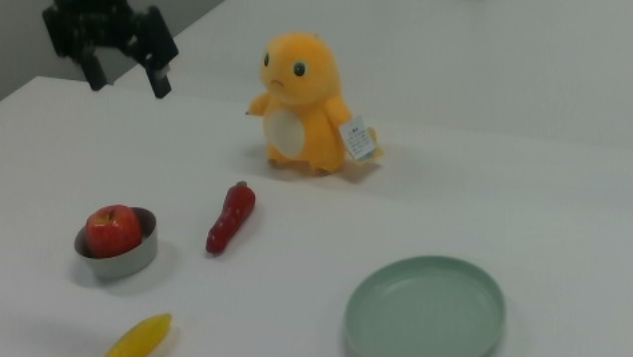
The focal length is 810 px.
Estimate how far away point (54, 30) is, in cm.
89.3
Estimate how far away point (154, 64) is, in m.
0.869
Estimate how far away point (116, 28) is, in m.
0.852
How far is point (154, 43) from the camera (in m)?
0.842
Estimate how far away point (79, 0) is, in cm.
81.6
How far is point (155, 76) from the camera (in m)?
0.880
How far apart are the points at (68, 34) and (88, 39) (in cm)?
4.4
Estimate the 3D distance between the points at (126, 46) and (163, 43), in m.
0.039
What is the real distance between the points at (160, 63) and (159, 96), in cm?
5.0
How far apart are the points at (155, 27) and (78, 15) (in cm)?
7.7
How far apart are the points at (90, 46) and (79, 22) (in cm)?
3.6
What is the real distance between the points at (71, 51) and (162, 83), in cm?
11.9
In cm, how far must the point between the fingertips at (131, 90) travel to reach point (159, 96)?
5.0
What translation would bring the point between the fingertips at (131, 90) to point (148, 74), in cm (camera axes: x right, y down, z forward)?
3.2, -1.3, -4.7
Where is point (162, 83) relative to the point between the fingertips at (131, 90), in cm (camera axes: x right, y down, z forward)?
4.5, -0.4, -3.9
